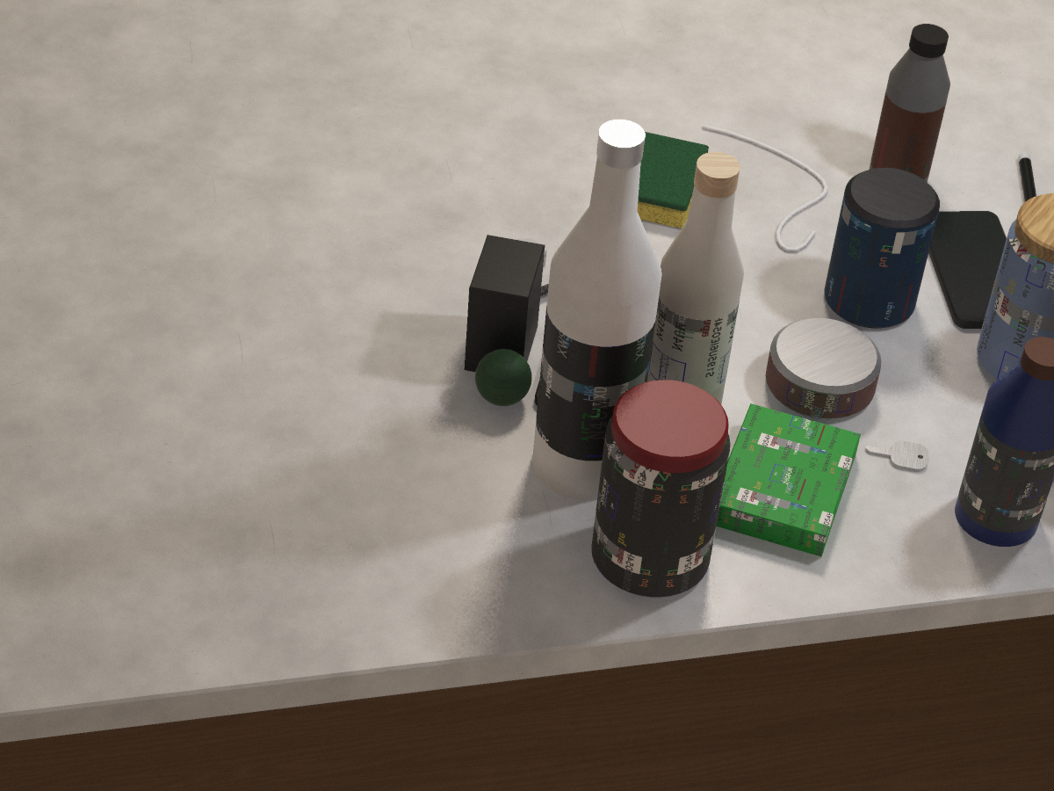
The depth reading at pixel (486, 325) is 1.65 m.
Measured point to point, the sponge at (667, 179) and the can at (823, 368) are 0.26 m apart.
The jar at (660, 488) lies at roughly 1.45 m from the camera.
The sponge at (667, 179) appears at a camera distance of 1.84 m.
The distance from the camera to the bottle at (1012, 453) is 1.53 m.
